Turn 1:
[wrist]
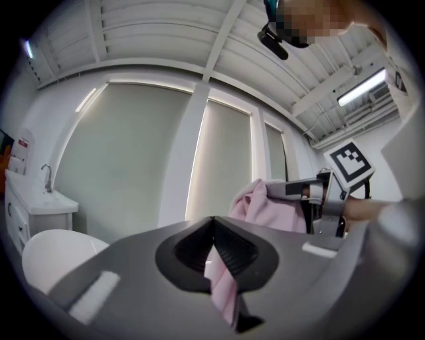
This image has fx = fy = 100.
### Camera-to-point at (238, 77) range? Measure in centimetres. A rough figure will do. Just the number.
119

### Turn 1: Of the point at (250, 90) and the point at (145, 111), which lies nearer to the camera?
point at (145, 111)

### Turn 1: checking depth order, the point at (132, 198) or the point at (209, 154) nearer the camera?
point at (132, 198)

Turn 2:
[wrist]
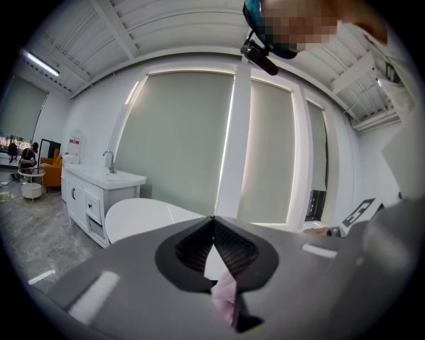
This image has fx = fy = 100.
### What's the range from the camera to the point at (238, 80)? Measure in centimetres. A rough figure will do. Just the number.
106

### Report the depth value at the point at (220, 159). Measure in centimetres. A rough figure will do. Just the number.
113

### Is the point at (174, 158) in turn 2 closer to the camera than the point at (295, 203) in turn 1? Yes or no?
No.

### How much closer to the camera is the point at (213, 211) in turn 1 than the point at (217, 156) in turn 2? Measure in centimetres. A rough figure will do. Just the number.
15

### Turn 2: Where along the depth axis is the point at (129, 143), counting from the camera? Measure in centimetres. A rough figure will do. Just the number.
112

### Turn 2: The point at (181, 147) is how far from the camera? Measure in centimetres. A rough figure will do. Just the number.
113

